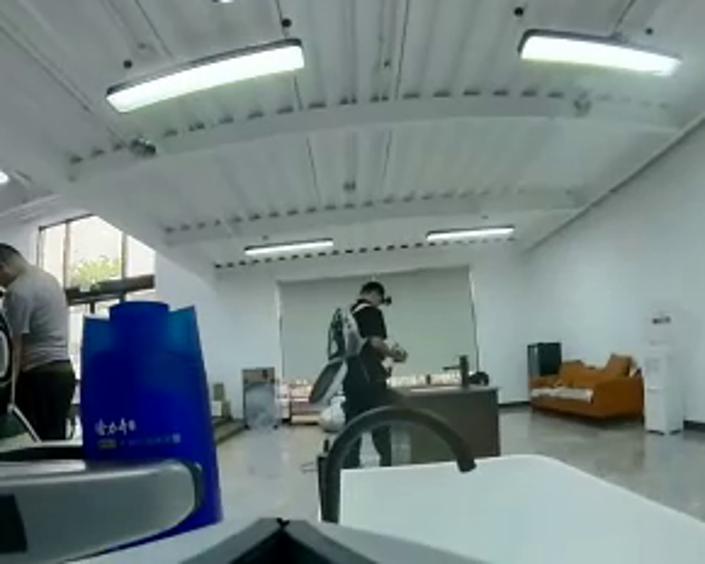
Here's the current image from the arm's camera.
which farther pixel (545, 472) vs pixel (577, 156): pixel (577, 156)
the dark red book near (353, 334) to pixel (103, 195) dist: dark red book not visible
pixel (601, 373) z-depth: 421 centimeters
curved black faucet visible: yes
